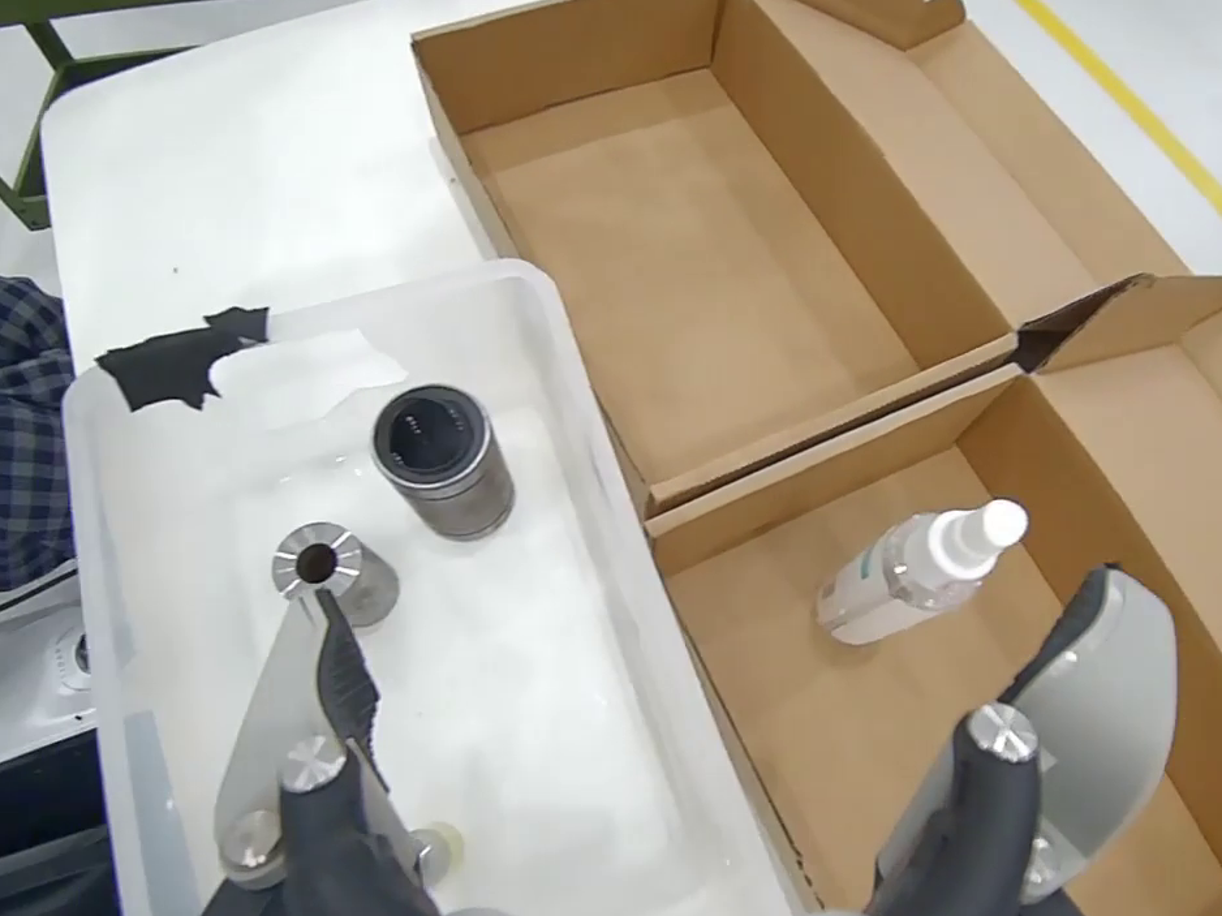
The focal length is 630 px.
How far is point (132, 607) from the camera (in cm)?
22.0
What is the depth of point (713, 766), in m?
0.212
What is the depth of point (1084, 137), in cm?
135.9
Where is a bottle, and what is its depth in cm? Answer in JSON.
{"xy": [929, 560], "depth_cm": 22.4}
